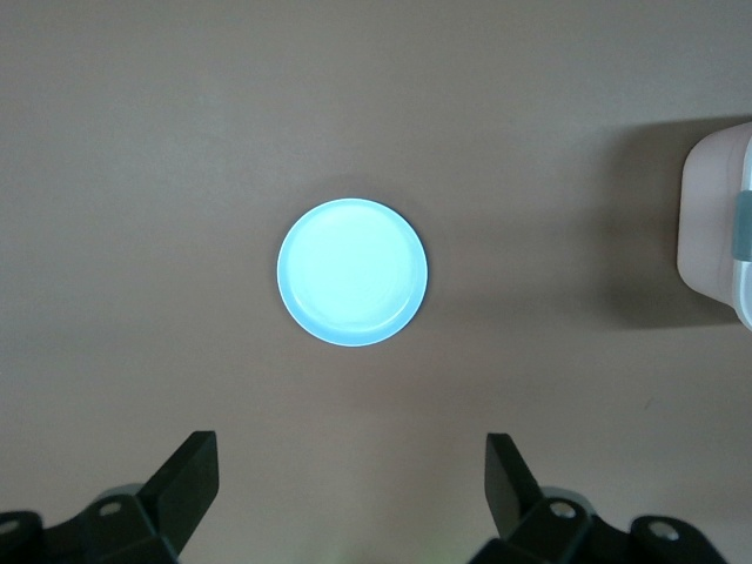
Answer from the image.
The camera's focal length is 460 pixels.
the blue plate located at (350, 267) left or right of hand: left
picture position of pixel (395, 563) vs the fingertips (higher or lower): lower
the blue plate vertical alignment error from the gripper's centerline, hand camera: 51 mm up
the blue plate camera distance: 578 mm
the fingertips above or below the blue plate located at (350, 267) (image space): below
